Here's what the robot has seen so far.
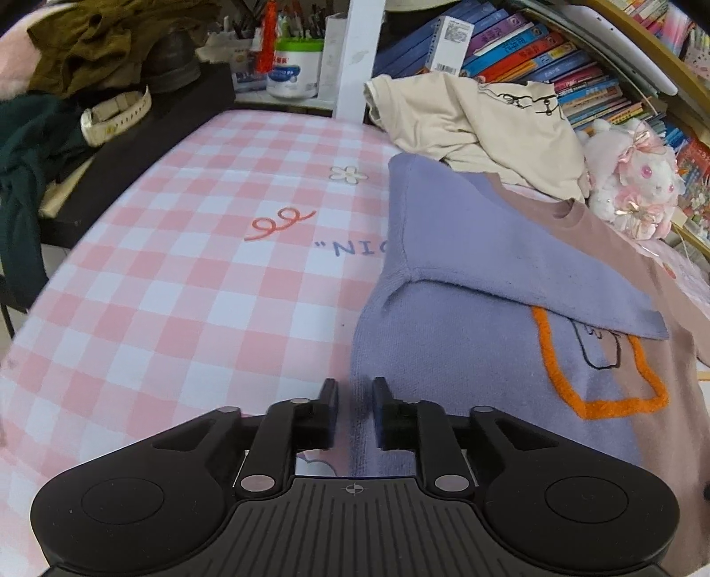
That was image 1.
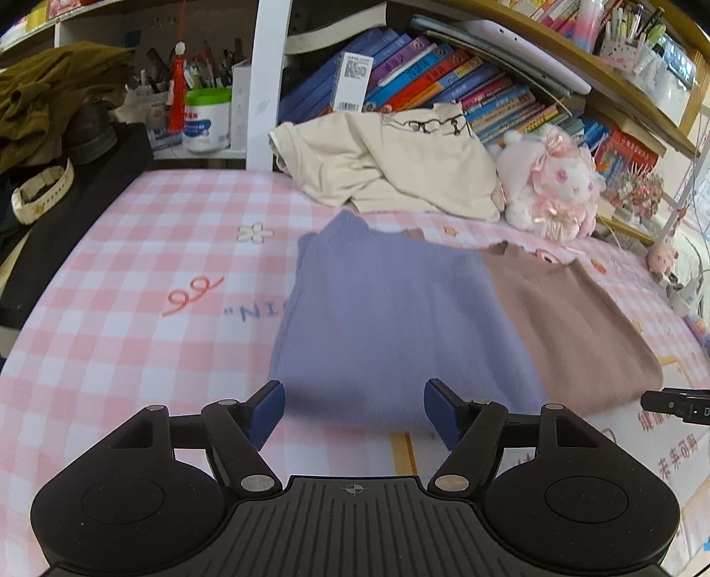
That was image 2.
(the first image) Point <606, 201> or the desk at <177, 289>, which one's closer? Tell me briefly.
The desk at <177, 289>.
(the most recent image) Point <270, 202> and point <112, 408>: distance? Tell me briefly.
0.293 metres
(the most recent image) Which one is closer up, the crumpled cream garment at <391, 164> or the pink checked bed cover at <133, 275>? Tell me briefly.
the pink checked bed cover
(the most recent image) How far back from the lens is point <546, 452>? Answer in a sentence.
It's about 0.065 metres away.
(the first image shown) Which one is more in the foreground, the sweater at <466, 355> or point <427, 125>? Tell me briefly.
The sweater at <466, 355>, by the look of it.
